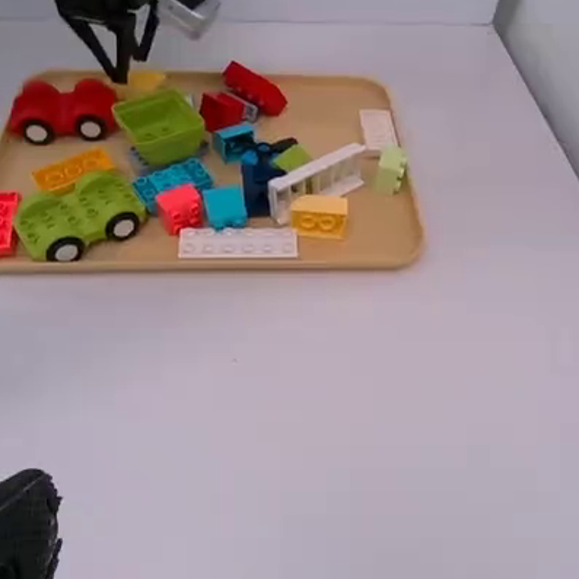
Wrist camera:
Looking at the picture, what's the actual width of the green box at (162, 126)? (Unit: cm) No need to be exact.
7 cm, roughly.
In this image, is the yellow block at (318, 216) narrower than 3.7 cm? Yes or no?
no
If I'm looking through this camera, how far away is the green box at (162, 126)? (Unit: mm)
530 mm, roughly.
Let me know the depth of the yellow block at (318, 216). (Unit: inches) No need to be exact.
Roughly 19 in from the viewpoint.
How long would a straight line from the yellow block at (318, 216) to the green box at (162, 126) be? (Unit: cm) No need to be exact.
18 cm or so.
